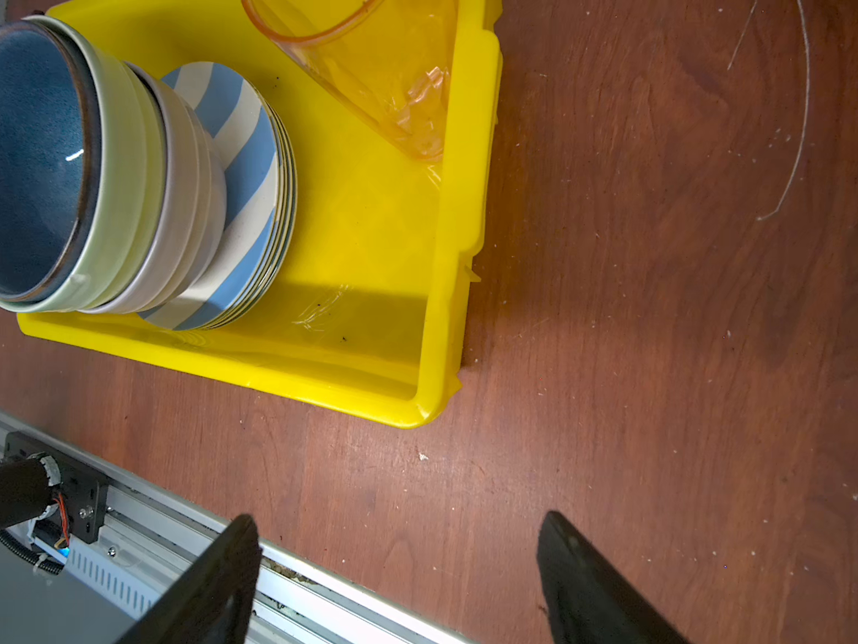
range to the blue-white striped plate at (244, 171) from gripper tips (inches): 10.6
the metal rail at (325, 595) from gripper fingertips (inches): 10.5
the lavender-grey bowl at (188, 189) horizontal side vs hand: left
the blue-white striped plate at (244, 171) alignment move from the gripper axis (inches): left: 4.4, up: 2.2
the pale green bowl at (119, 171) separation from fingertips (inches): 8.3
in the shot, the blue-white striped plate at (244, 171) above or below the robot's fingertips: above
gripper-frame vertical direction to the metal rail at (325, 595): down
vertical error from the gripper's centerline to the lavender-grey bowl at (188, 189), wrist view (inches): up: 2.1
